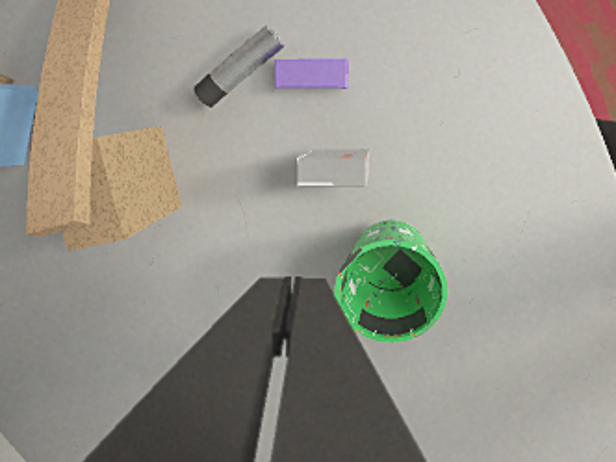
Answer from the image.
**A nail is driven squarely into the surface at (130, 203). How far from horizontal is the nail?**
About 0 degrees

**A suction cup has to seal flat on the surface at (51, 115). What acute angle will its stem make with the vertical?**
About 26 degrees

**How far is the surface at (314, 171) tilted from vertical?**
About 90 degrees

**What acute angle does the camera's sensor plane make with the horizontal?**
About 20 degrees

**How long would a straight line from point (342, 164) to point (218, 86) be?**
About 11cm

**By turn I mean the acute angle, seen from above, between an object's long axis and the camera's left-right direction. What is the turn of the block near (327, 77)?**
About 0 degrees

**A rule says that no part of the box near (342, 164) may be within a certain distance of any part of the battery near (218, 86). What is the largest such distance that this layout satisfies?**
About 7cm

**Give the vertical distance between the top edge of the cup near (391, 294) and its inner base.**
About 6cm

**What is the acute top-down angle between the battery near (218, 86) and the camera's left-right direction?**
About 37 degrees

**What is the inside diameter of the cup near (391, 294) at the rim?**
About 6cm

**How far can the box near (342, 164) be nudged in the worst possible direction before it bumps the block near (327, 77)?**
About 4cm

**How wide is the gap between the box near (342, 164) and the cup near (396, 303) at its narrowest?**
About 3cm

